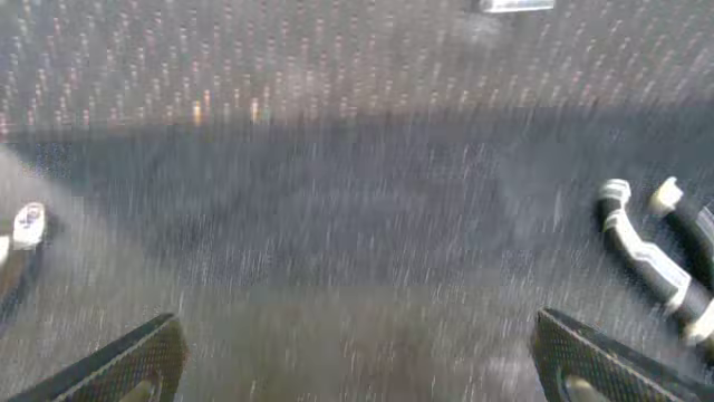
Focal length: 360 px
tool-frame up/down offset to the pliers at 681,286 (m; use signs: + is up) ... -0.060
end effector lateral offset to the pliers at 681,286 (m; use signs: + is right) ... 0.184
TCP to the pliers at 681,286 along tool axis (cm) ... 10.4
